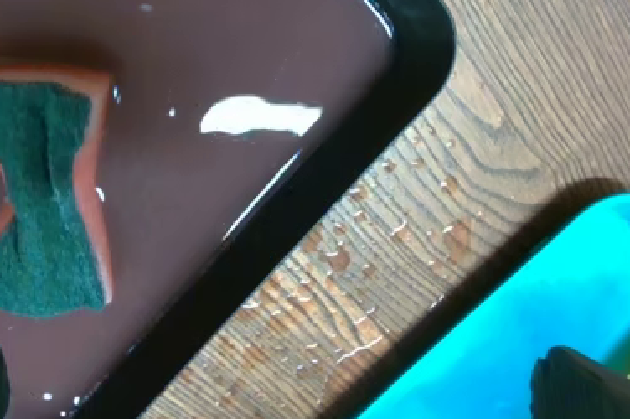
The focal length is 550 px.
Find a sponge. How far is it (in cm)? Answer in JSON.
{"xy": [29, 108], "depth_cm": 18.4}
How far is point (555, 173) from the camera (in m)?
0.296
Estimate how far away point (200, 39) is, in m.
0.220
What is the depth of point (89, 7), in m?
0.205
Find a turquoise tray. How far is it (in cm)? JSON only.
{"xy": [607, 294], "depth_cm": 33.0}
